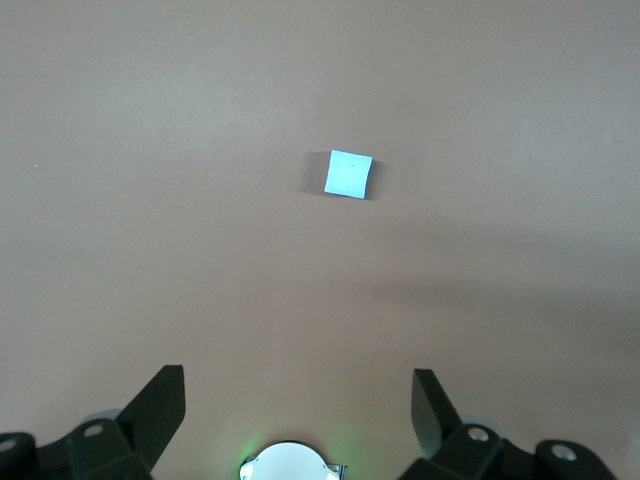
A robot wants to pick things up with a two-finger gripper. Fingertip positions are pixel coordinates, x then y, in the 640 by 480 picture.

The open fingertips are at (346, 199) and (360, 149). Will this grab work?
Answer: Yes

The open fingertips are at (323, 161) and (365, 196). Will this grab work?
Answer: Yes

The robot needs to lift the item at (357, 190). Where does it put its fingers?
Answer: [[322, 168], [372, 178]]

